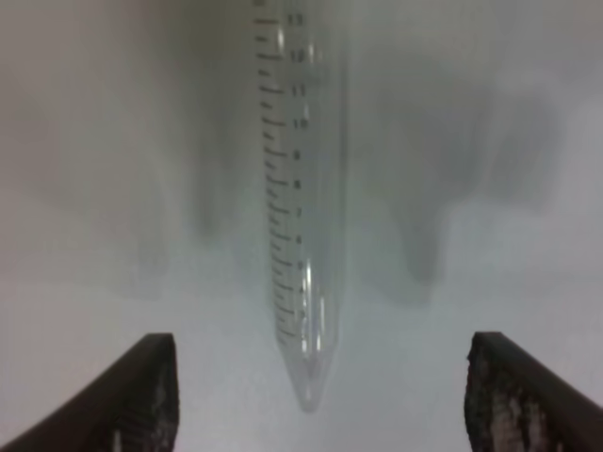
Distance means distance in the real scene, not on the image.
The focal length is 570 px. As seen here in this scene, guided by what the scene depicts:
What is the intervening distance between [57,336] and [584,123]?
15.2 cm

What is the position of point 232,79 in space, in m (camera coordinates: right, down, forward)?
(-0.016, -0.036, 0.137)

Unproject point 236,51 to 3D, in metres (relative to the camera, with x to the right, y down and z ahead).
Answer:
(-0.015, -0.042, 0.135)

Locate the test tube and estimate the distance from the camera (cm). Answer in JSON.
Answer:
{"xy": [303, 217], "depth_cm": 14.9}

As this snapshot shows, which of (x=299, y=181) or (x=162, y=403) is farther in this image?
(x=299, y=181)

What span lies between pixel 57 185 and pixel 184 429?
0.271 ft

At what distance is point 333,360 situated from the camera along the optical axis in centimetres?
16.4

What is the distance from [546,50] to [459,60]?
0.020 m

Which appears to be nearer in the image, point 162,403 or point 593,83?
point 162,403

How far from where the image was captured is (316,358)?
0.540ft

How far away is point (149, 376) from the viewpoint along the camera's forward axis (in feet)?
0.342

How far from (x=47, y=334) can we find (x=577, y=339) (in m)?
0.149

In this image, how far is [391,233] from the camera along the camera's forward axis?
0.150 metres

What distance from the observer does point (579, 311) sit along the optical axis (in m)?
0.155

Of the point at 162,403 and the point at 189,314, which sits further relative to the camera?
the point at 189,314

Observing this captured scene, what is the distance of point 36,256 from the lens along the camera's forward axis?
15.6 centimetres

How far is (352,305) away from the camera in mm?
158

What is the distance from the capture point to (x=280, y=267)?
0.155 metres
